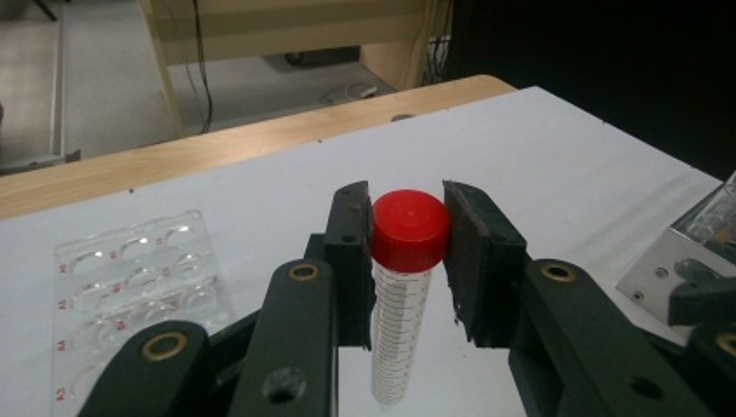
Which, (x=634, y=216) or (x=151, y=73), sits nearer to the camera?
(x=634, y=216)

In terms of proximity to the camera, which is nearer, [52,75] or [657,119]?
[657,119]

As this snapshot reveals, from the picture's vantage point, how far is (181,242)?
225 mm

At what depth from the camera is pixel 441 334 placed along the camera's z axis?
0.272 metres

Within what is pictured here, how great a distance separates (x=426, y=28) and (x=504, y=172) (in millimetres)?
1503

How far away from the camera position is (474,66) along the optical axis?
56.33 inches

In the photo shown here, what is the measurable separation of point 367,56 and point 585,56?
146.2cm

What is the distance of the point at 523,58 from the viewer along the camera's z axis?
1220 mm

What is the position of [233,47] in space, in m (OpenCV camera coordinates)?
(-0.501, -0.601, 1.401)

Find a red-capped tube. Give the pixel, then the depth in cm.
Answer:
[405,261], 8.9 cm

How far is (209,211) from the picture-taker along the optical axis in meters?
0.344

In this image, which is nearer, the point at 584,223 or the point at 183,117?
the point at 584,223

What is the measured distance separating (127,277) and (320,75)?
6.952 feet

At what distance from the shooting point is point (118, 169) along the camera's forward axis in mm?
405

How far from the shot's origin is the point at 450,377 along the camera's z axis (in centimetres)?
24.9

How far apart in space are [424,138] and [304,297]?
16.70 inches

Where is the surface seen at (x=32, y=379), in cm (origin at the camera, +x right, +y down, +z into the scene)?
(-20.2, 10.3, 22.6)

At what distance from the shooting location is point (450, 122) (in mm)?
503
